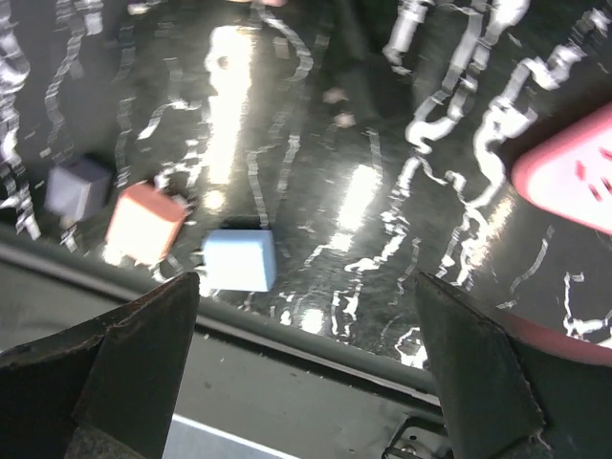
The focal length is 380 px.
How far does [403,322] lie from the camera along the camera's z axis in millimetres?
292

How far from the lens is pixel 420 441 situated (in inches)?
12.90

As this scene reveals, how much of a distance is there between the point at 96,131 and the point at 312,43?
16.6cm

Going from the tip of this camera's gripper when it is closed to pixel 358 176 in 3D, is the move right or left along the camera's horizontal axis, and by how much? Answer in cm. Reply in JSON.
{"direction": "right", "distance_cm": 3.4}

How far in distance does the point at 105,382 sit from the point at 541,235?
25.7 centimetres

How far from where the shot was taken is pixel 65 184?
255mm

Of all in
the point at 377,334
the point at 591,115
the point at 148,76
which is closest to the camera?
the point at 591,115

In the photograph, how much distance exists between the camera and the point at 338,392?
1.098ft

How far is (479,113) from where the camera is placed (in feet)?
0.716

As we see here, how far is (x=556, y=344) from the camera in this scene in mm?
76

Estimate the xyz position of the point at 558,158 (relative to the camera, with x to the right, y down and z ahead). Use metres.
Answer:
(0.129, -0.039, 0.192)

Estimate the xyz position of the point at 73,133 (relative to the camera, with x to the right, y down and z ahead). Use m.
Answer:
(-0.172, -0.073, 0.269)

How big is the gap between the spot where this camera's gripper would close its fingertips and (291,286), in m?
0.148

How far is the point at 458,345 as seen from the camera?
106 mm

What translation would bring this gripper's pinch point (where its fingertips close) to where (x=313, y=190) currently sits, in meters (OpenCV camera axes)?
(0.004, -0.049, 0.108)

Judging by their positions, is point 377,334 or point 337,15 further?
point 377,334

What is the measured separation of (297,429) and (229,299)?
155 mm

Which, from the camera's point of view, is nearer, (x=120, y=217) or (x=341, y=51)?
(x=341, y=51)

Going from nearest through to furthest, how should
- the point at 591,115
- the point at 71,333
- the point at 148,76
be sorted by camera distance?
the point at 71,333, the point at 591,115, the point at 148,76

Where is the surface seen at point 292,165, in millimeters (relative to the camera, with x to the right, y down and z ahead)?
(-12, -45, 252)

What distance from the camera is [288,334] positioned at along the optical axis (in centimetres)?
32.2

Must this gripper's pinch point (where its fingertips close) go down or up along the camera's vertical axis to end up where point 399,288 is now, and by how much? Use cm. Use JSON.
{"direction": "down", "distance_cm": 2.1}

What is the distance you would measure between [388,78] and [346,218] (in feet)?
0.317

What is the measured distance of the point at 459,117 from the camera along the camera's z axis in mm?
221

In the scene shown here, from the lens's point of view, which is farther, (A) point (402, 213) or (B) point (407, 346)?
(B) point (407, 346)

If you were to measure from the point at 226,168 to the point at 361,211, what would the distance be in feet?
0.325

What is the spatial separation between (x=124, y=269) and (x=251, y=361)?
0.449 ft
